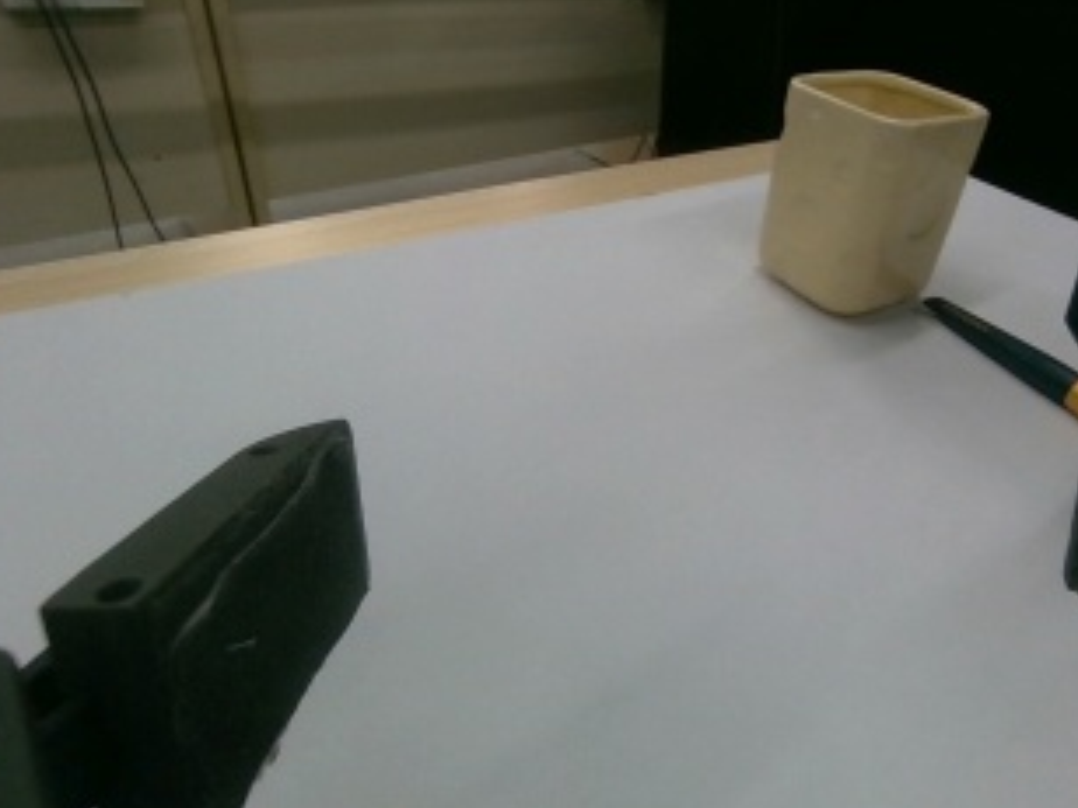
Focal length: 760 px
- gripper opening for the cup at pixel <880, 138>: 98 mm
